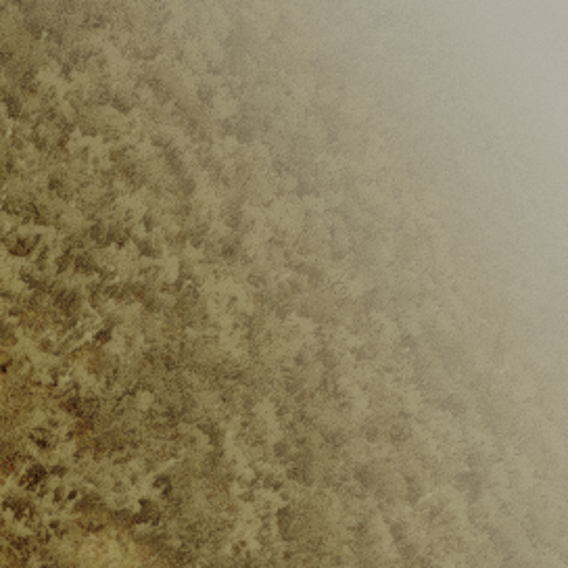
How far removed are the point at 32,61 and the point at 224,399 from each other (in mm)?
4162

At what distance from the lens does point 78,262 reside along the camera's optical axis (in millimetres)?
6594

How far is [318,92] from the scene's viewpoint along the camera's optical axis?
15.0 metres

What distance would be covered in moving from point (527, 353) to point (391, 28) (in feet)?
46.5

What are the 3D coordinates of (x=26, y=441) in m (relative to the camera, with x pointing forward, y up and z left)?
(4.65, -1.17, 1.92)

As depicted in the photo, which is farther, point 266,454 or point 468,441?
point 468,441

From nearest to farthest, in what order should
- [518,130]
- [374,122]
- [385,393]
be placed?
[385,393] < [374,122] < [518,130]

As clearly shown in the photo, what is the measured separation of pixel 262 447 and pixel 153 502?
160 cm

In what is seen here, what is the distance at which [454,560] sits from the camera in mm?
7720

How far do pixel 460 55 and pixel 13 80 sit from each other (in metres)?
29.3

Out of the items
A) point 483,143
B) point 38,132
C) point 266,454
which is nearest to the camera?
point 266,454

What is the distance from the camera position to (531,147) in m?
33.6

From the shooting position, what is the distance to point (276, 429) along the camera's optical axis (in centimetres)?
660

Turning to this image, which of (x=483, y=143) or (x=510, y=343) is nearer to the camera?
(x=510, y=343)

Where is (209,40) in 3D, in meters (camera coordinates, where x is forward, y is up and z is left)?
(11.53, 3.93, 1.30)

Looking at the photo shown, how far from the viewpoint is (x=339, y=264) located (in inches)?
407

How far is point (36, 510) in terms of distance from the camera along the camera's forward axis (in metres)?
4.28

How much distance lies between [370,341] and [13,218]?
5558 mm

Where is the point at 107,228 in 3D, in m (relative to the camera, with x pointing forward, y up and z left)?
(6.90, 0.55, 1.86)

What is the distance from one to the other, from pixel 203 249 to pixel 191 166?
156 centimetres

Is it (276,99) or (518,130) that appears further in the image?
(518,130)

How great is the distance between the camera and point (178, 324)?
7.07 meters
